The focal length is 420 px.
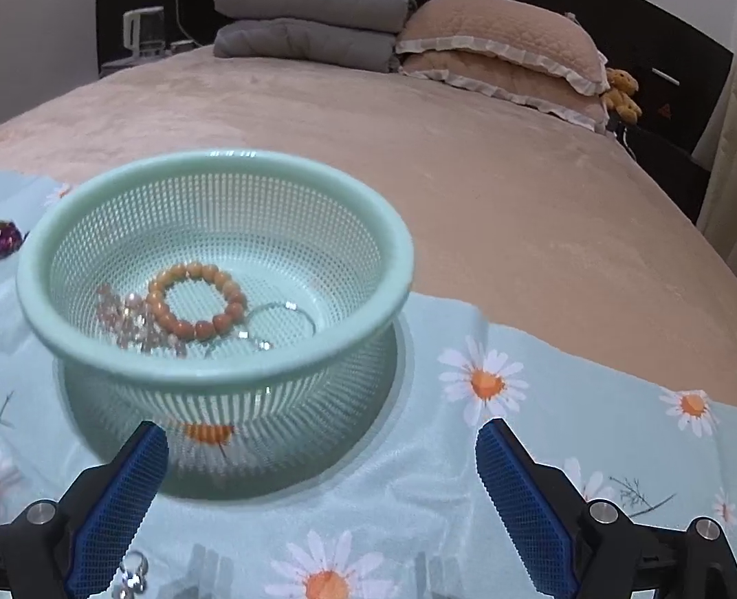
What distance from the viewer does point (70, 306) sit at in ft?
0.628

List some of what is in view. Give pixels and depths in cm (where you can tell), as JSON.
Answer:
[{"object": "clear crystal bracelet", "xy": [133, 318]}, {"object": "silver ring chain", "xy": [280, 322]}, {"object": "iridescent round ornament", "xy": [0, 239], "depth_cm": 26.1}, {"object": "mint green mesh basket", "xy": [387, 239]}, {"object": "folded grey blanket", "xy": [311, 11], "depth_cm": 107.6}, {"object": "daisy-print cloth", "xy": [387, 494], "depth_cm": 18.7}]

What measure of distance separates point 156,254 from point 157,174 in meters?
0.058

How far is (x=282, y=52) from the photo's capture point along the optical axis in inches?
45.74

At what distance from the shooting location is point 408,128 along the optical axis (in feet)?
2.110

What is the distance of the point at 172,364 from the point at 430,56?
1.317 m

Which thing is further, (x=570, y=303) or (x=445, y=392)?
(x=570, y=303)

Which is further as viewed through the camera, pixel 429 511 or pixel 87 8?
pixel 87 8

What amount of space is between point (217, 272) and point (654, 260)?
489 millimetres

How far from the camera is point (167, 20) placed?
1464mm

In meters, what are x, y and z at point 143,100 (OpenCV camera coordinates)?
(-0.418, -0.388, 0.663)

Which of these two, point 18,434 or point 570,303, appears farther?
point 570,303

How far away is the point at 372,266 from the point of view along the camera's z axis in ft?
0.798

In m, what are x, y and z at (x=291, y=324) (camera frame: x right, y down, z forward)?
(-0.048, 0.016, 0.263)

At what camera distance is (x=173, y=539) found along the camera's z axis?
0.489ft

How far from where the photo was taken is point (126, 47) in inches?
51.74

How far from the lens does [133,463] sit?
0.266ft

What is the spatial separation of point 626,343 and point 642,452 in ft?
0.360
